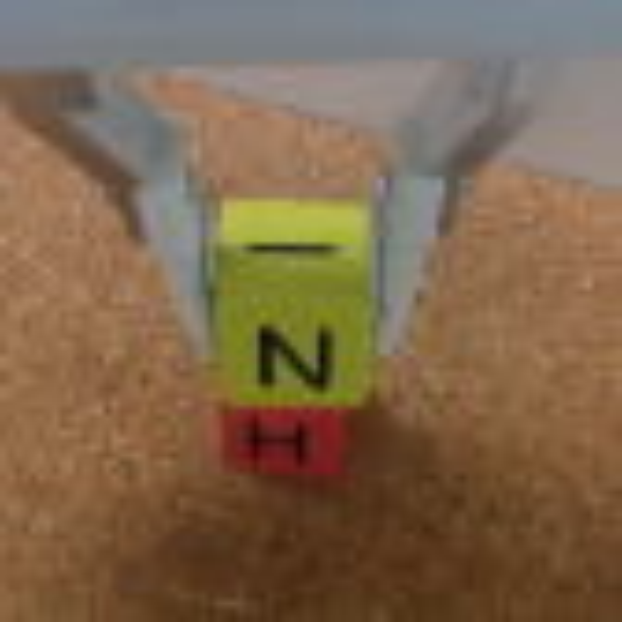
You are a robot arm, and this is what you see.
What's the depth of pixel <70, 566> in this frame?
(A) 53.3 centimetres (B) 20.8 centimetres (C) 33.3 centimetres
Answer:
B
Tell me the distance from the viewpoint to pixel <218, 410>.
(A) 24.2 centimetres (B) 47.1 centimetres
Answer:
A
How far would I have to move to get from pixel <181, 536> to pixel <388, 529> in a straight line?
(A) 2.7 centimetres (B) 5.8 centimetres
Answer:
B
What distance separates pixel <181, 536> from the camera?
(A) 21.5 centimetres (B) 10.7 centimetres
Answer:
A
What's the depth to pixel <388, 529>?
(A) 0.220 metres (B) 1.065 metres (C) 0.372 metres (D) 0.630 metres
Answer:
A
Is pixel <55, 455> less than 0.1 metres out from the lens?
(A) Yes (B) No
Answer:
B
